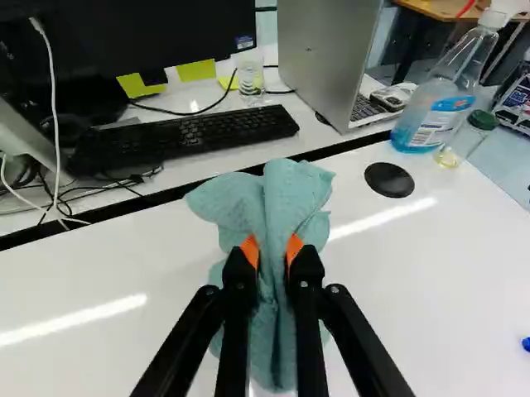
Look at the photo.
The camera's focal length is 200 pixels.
Between the green towel and the small jar at (481, 121), the more distant from the lens is the small jar.
Width-wise, the small jar at (481, 121) comes in at 1.7 inches.
The range from the camera to the black keyboard at (146, 144) is 15.0 inches.
